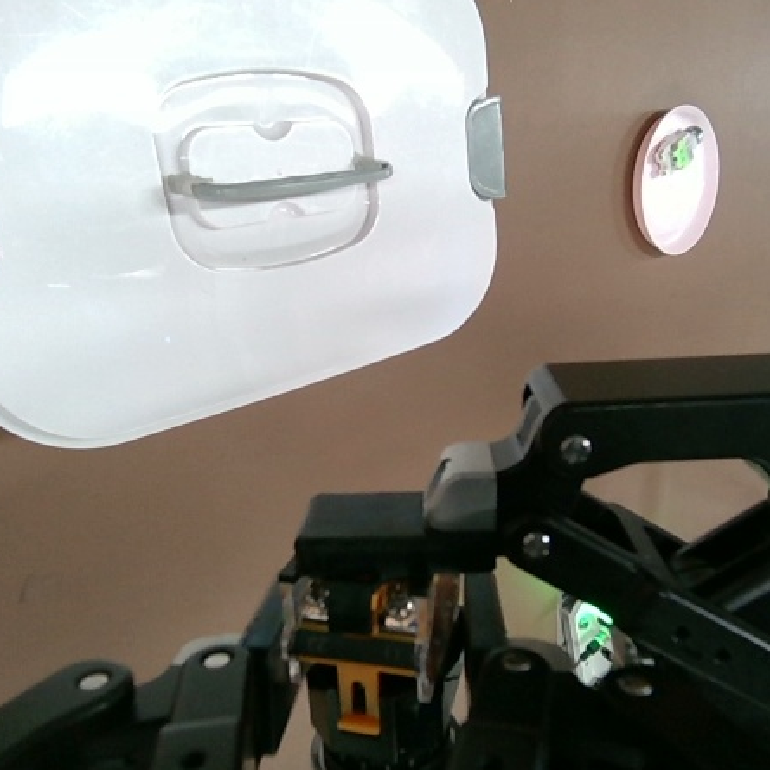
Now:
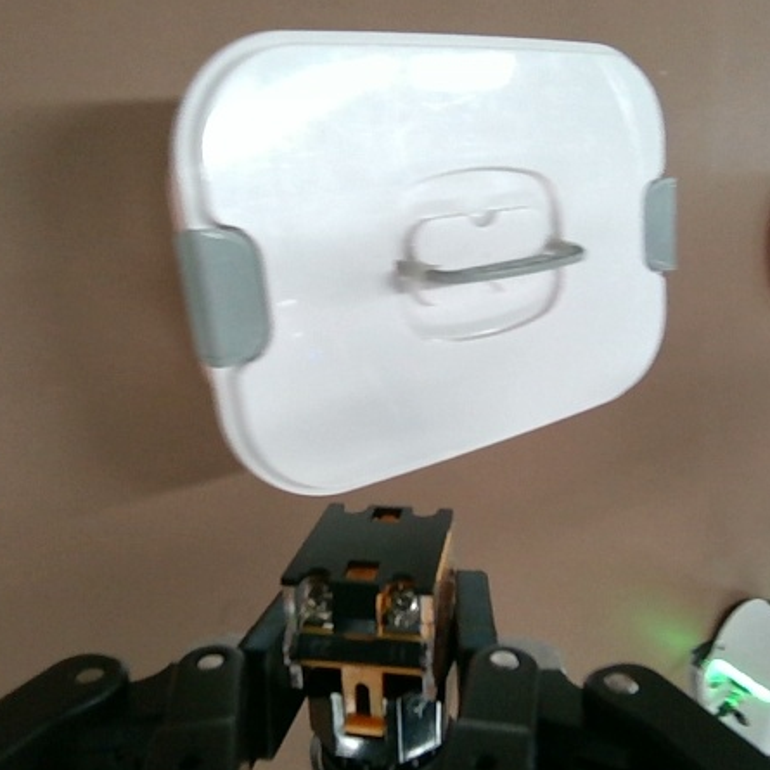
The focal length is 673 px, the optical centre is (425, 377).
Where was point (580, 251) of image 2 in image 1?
[385, 168]
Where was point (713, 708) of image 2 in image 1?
[584, 648]
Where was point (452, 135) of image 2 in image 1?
[227, 29]
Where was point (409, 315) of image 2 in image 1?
[186, 240]
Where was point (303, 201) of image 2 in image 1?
[27, 94]
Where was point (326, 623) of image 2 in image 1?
moved
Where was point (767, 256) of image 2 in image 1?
[626, 200]
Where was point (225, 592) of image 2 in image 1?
[25, 568]
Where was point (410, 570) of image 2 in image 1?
moved
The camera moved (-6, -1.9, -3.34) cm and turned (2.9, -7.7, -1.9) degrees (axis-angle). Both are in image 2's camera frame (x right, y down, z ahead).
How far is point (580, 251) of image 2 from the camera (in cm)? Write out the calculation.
In image 1: (385, 168)
Lens distortion: small
Without the rotation = (385, 168) rotated by (-2.9, 7.7, 1.9) degrees = (482, 205)
Shift in x = 482 - 580 = -98 px
Pixels from centre = 482 - 425 = 57 px
Depth = (focal length * move right - pixels from centre * move ahead) / shift = (673 * (-6) - 57 * (-3.34)) / (-98) = (-4038 - (-190.38)) / (-98) = -3847.62 / (-98) = 39.3 cm
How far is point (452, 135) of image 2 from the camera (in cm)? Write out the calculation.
In image 1: (227, 29)
Lens distortion: small
Without the rotation = (227, 29) rotated by (-2.9, 7.7, 1.9) degrees = (336, 76)
Shift in x = 336 - 452 = -116 px
Pixels from centre = 336 - 425 = -89 px
Depth = (focal length * move right - pixels from centre * move ahead) / shift = (673 * (-6) - (-89) * (-3.34)) / (-116) = (-4038 - 297.26) / (-116) = -4335.26 / (-116) = 37.4 cm
